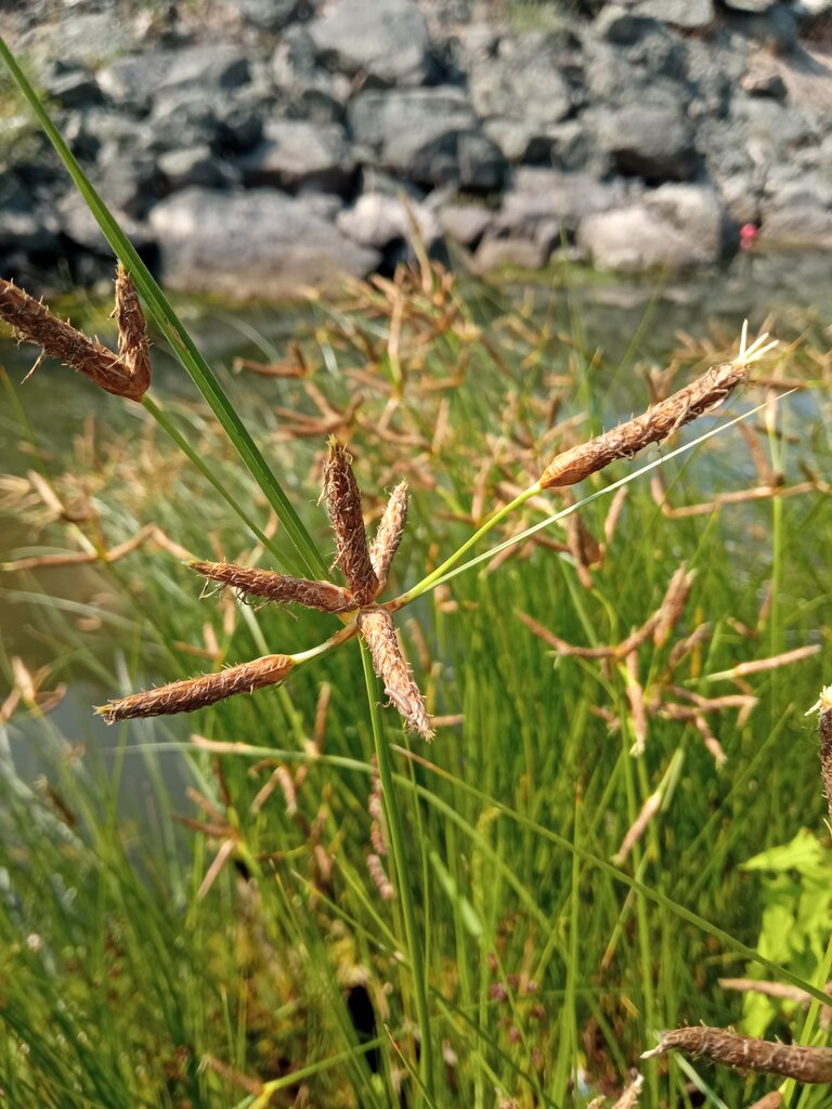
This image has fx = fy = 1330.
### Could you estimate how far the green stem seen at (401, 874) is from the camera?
approx. 0.211 m

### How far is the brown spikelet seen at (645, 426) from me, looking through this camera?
approx. 0.195 m

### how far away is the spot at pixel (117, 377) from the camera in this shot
approx. 0.203 m

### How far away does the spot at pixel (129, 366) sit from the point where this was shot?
approx. 0.204 m

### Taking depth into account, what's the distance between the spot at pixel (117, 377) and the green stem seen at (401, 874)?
approx. 0.089 m

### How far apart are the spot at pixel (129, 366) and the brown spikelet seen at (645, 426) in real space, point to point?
approx. 0.079 m

